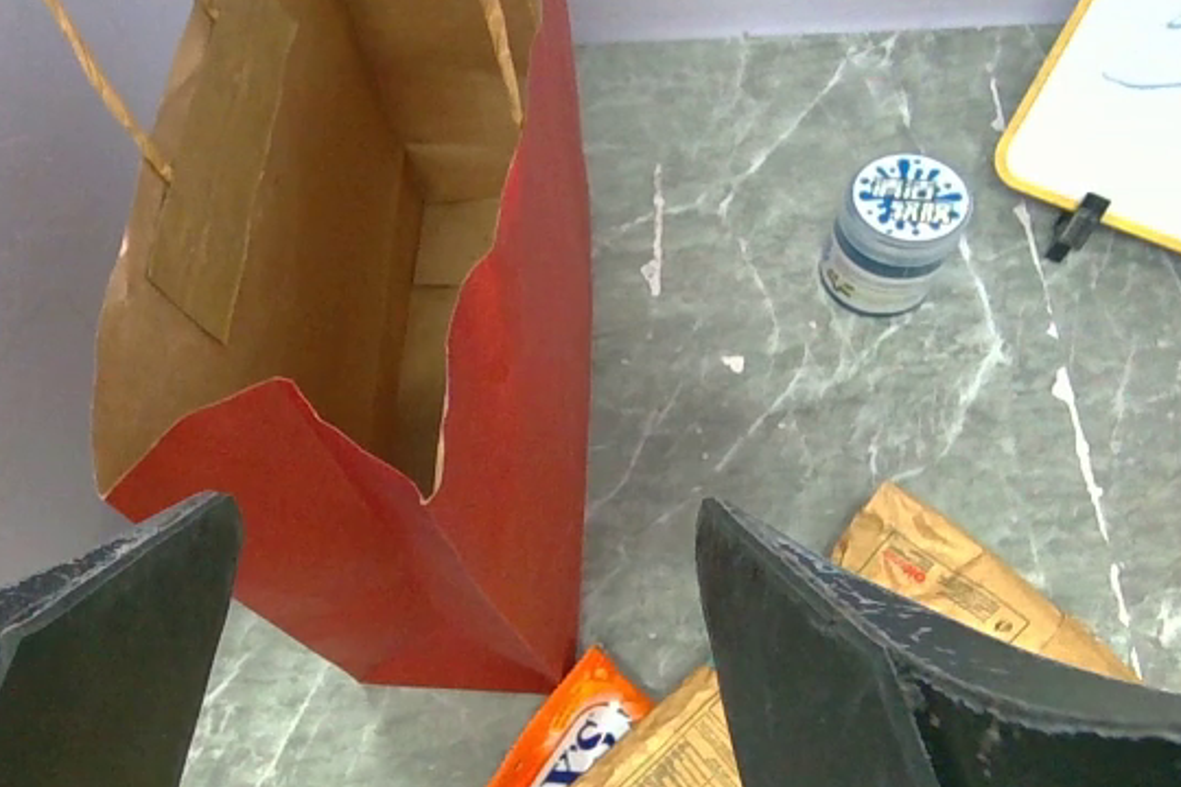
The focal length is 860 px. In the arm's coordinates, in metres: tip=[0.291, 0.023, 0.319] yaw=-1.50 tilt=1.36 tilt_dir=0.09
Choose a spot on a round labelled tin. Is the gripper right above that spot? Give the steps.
Round labelled tin: at (906, 206)
Going straight down, the gripper lands at: (569, 737)
Gap right in the picture ≈ 0.189 m
Gap up in the picture ≈ 0.256 m
Picture right, in the arm's axes = (cos(yaw), sin(yaw)) = (cos(-1.50), sin(-1.50)) = (0.071, -0.997)
Picture up, in the arm's axes = (-sin(yaw), cos(yaw)) = (0.997, 0.071)
Move = gap right * picture right + gap up * picture up = 0.189 * (0.071, -0.997) + 0.256 * (0.997, 0.071) = (0.269, -0.170) m
Goal = tip + move = (0.291, 0.023) + (0.269, -0.170) = (0.560, -0.147) m
Distance to move = sqrt(0.269^2 + (-0.170)^2) = 0.318 m
Lined up (within 0.02 m)? 0.318 >= 0.02, so no
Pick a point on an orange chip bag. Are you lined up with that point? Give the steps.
Orange chip bag: at (595, 705)
Going straight down, the gripper lands at: (569, 737)
Gap right in the picture ≈ 0.013 m
Gap up in the picture ≈ 0.015 m
Picture right, in the arm's axes = (cos(yaw), sin(yaw)) = (cos(-1.50), sin(-1.50)) = (0.071, -0.997)
Picture up, in the arm's axes = (-sin(yaw), cos(yaw)) = (0.997, 0.071)
Move = gap right * picture right + gap up * picture up = 0.013 * (0.071, -0.997) + 0.015 * (0.997, 0.071) = (0.016, -0.012) m
Goal = tip + move = (0.291, 0.023) + (0.016, -0.012) = (0.307, 0.011) m
Distance to move = sqrt(0.016^2 + (-0.012)^2) = 0.02000 m
Lined up (within 0.02 m)? 0.02000 >= 0.02, so no
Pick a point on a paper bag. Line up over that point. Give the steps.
Paper bag: at (342, 333)
Going straight down, the gripper lands at: (569, 737)
Gap right in the picture ≈ -0.100 m
Gap up in the picture ≈ 0.173 m
Picture right, in the arm's axes = (cos(yaw), sin(yaw)) = (cos(-1.50), sin(-1.50)) = (0.071, -0.997)
Picture up, in the arm's axes = (-sin(yaw), cos(yaw)) = (0.997, 0.071)
Move = gap right * picture right + gap up * picture up = -0.100 * (0.071, -0.997) + 0.173 * (0.997, 0.071) = (0.165, 0.112) m
Goal = tip + move = (0.291, 0.023) + (0.165, 0.112) = (0.456, 0.135) m
Distance to move = sqrt(0.165^2 + 0.112^2) = 0.199 m
Lined up to begin with (within 0.02 m)? 0.199 >= 0.02, so no
